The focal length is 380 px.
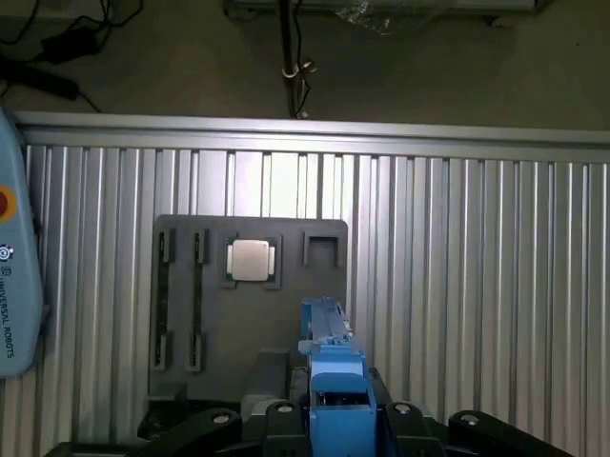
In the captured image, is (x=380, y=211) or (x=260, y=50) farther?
(x=260, y=50)

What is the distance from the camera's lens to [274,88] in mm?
1246

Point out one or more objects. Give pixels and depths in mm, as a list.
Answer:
- teach pendant (14,276): 365 mm
- grey holder (250,305): 396 mm

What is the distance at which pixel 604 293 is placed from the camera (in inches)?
16.38

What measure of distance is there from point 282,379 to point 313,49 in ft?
3.898

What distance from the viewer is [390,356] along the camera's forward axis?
40.8 cm

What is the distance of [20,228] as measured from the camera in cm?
36.3

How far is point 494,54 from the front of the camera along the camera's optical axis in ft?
4.150

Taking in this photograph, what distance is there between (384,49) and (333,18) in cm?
20.2

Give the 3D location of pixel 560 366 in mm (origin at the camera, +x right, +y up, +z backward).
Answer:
(284, -148, -411)

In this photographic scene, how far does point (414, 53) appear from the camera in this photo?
1249 mm

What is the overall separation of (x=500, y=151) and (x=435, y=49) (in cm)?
101.1

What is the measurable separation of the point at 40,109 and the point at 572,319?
4.950ft

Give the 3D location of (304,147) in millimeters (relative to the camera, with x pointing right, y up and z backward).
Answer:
(0, 94, -413)

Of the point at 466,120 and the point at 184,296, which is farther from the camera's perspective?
the point at 466,120

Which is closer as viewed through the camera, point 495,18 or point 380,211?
point 380,211

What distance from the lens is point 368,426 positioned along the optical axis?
99mm

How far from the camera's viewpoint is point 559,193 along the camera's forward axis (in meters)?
0.421
